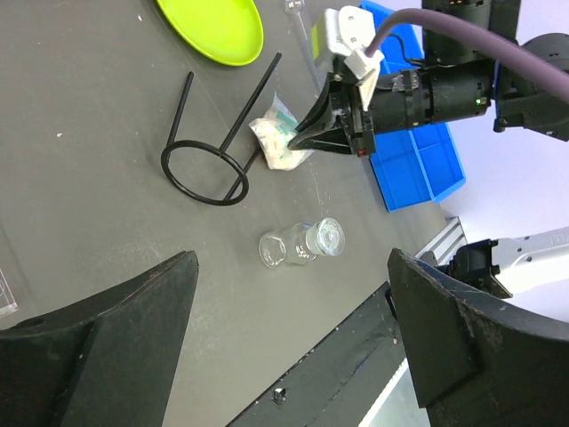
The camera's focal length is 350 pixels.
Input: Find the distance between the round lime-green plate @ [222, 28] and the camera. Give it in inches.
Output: About 16.6 inches
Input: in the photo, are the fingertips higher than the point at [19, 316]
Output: Yes
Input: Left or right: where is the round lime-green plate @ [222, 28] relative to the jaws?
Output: Left
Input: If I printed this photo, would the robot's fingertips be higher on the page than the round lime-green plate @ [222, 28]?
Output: No
